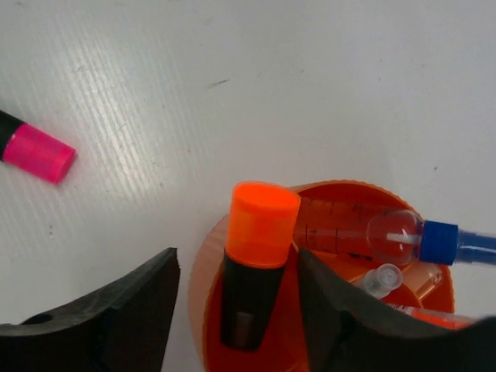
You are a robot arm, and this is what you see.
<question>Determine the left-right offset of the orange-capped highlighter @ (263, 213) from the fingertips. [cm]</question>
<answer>right: 1.1 cm</answer>
